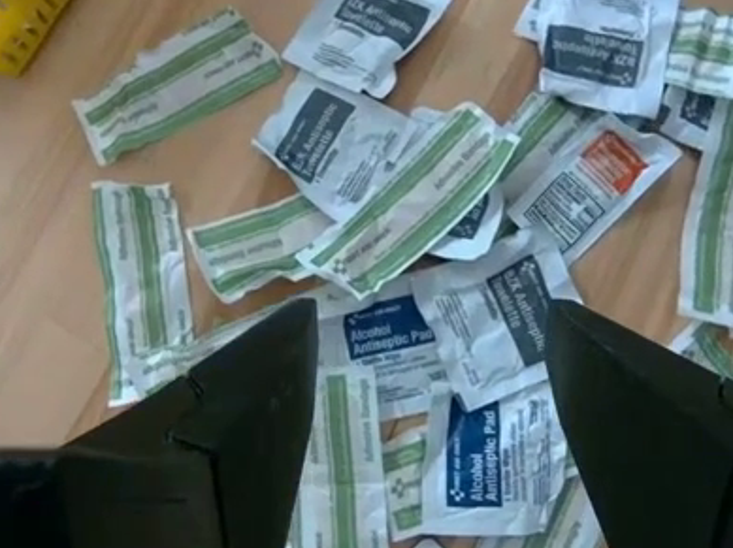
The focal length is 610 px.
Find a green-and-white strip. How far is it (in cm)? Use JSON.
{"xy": [213, 63], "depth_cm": 25.0}
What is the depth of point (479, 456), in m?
0.210
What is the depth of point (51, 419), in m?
0.230
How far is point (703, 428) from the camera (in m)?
0.062
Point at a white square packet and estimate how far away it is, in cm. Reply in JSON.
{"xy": [377, 12], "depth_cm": 24.9}
